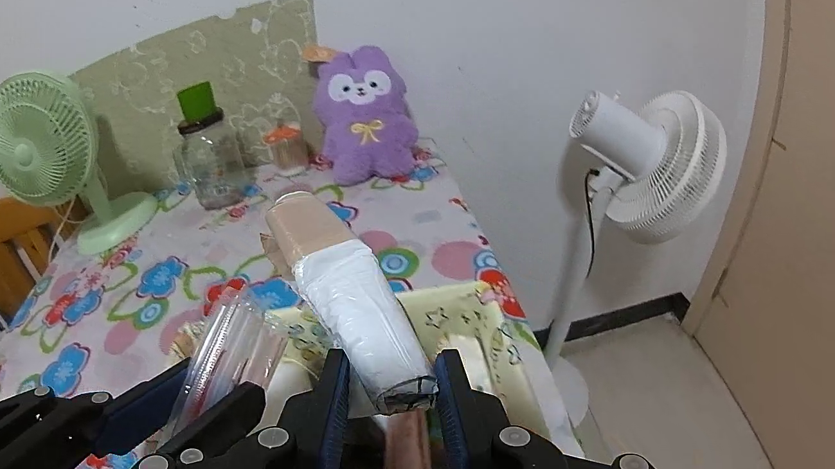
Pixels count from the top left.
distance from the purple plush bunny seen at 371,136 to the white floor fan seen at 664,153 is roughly 47 cm
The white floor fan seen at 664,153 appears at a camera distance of 51 cm.
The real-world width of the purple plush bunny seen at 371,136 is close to 12 cm.
